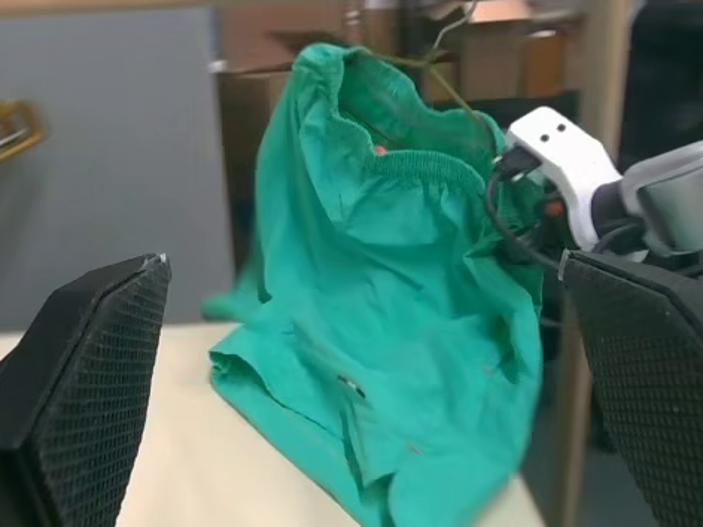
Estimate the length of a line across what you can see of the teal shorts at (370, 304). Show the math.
Actual span: about 27.5 cm
Edge pixels: (247, 262), (543, 363)
Apparent span = sqrt((543 - 247)^2 + (363 - 262)^2) = 313 px
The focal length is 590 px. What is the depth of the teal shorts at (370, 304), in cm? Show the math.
Depth = focal length * actual span / apparent span = 590 * 27.5 / 313 = 51.8 cm
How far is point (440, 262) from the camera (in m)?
0.53
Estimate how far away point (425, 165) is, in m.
0.52
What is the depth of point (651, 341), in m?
0.08
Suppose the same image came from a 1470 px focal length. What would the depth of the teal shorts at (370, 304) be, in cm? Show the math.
Depth = focal length * actual span / apparent span = 1470 * 27.5 / 313 = 129.2 cm
